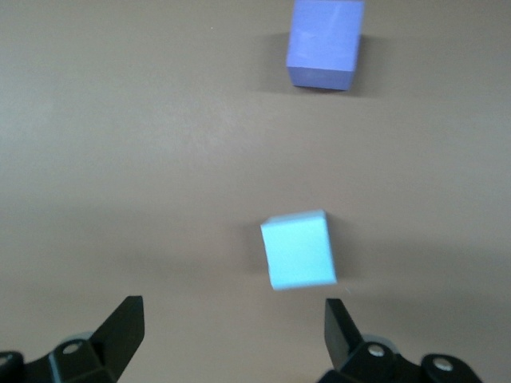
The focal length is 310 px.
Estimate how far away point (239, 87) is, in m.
0.348
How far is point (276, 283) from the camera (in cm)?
28.3
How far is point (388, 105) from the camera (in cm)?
31.8
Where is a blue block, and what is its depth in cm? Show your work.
Position in the image: (325, 25)
Edges: (290, 38), (358, 47)
Size in pixels = √((358 - 290)² + (47 - 38)²) = 69 px
Actual size ≈ 6.0 cm
Depth = focal length · actual size / size in pixels = 310 · 6.0 / 69 = 27.0 cm
